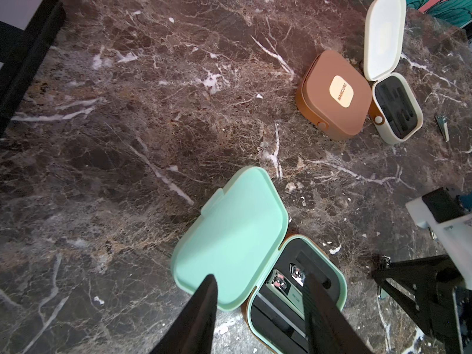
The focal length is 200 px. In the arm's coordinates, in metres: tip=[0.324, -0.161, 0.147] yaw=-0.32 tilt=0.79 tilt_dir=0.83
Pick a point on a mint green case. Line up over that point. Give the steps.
Mint green case: at (231, 246)
Spot straight below the gripper: (221, 258)
Offset right in the picture ≈ 0.008 m
Offset up in the picture ≈ 0.008 m
Picture right, in the arm's axes = (cos(yaw), sin(yaw)) = (cos(-0.32), sin(-0.32)) = (0.949, -0.315)
Picture up, in the arm's axes = (-sin(yaw), cos(yaw)) = (0.315, 0.949)
Move = offset right × picture right + offset up × picture up = 0.008 × (0.949, -0.315) + 0.008 × (0.315, 0.949) = (0.010, 0.005) m
Target = tip + move = (0.324, -0.161) + (0.010, 0.005) = (0.334, -0.156) m
Distance to move = √(0.010² + 0.005²) = 0.011 m
Lined up before the move (within 0.02 m)? 0.011 < 0.02, so yes
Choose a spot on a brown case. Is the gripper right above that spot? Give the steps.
Brown case: at (333, 101)
Spot straight below the gripper: (221, 258)
Offset right in the picture ≈ 0.154 m
Offset up in the picture ≈ 0.183 m
Picture right, in the arm's axes = (cos(yaw), sin(yaw)) = (cos(-0.32), sin(-0.32)) = (0.949, -0.315)
Picture up, in the arm's axes = (-sin(yaw), cos(yaw)) = (0.315, 0.949)
Move = offset right × picture right + offset up × picture up = 0.154 × (0.949, -0.315) + 0.183 × (0.315, 0.949) = (0.204, 0.125) m
Target = tip + move = (0.324, -0.161) + (0.204, 0.125) = (0.528, -0.036) m
Distance to move = √(0.204² + 0.125²) = 0.239 m
Lined up (within 0.02 m)? 0.239 ≥ 0.02, so no
